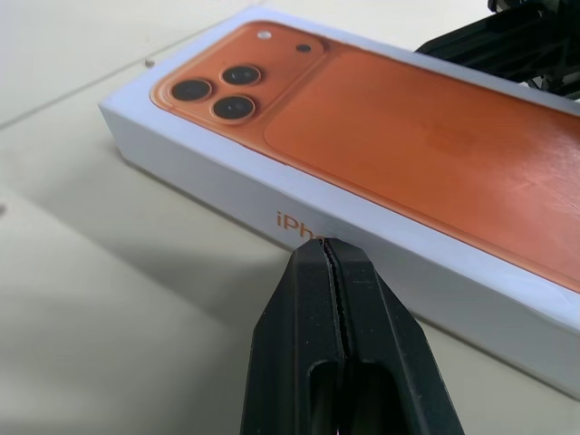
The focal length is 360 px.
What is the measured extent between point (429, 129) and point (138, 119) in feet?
0.309

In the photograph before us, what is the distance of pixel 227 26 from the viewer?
0.155m

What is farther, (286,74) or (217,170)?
(286,74)

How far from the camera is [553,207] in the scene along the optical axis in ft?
0.314

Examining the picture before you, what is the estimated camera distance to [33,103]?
169mm

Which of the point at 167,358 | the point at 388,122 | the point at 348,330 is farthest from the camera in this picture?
the point at 388,122

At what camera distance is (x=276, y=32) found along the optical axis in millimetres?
152

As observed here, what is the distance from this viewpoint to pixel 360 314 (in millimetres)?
62

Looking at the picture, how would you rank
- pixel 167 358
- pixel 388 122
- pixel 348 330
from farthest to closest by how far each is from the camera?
pixel 388 122 → pixel 167 358 → pixel 348 330

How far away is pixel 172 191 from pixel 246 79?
50 millimetres

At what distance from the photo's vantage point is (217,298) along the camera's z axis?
0.105 meters

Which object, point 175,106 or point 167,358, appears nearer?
point 167,358

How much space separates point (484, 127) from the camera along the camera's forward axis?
11.5 centimetres

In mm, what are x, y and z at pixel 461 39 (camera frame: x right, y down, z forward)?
(69, -73, 142)

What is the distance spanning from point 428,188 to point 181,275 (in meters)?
0.077

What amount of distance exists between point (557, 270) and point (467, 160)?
0.125 ft

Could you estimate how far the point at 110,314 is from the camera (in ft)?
0.327

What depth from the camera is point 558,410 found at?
9.1 cm

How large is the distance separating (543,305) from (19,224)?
0.154 meters

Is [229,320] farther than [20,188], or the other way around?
[20,188]

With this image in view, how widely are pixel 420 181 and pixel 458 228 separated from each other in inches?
0.68

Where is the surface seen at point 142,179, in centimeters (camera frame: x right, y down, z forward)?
(-5.7, -1.5, 13.6)

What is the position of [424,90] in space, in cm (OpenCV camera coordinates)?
(4.8, -4.6, 12.7)
